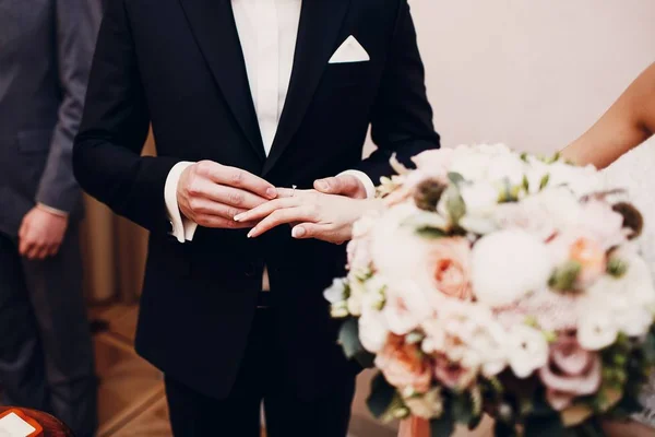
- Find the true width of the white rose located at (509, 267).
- 67 mm
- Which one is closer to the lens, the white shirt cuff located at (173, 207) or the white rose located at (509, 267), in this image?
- the white rose
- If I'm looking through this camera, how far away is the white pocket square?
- 1131 mm
